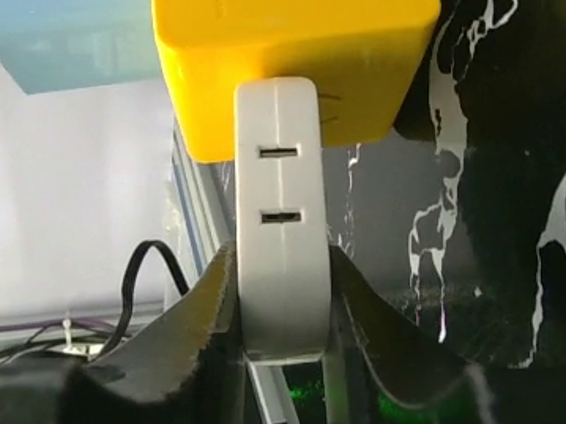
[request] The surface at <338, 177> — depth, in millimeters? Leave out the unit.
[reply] 218
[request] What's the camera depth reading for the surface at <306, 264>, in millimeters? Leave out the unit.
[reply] 117
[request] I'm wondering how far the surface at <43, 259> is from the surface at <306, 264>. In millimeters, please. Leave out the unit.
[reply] 593
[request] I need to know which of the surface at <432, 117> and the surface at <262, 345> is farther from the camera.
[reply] surface at <432, 117>
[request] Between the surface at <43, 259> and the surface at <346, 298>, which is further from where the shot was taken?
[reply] surface at <43, 259>
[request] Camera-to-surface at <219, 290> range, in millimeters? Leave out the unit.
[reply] 113
